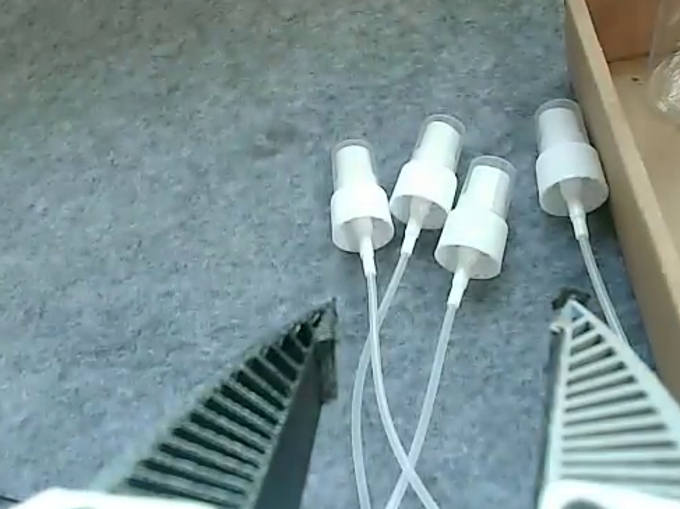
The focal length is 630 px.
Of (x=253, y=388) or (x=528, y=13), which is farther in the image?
(x=528, y=13)

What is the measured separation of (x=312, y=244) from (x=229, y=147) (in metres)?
0.070

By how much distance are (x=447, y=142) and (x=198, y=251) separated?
111 millimetres

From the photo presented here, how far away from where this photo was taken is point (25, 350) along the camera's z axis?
26.2 cm

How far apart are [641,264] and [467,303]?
58 millimetres

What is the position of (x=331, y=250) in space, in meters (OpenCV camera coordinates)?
(-0.003, -0.002, 0.246)

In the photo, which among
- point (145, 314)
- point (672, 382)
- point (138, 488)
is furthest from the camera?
point (145, 314)

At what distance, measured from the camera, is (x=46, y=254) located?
0.285 m

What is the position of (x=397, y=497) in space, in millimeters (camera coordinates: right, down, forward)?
(18, 74, 197)

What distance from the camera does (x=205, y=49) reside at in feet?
1.065

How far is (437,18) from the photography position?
29.2cm

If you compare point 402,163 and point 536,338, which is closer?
point 536,338

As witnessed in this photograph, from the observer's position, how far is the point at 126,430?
0.233m

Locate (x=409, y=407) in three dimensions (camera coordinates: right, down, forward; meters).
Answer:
(0.023, 0.050, 0.209)

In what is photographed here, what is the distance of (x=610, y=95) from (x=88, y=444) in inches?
8.52

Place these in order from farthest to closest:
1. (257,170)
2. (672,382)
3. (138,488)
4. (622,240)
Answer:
(257,170), (622,240), (672,382), (138,488)

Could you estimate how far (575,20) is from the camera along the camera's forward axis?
0.217m

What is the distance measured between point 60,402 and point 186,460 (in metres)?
0.179

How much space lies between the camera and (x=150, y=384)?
0.239m

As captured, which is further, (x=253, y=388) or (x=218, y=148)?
(x=218, y=148)

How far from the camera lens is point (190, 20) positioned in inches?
13.36

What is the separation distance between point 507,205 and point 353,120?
8.6 cm

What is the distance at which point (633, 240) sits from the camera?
193 mm
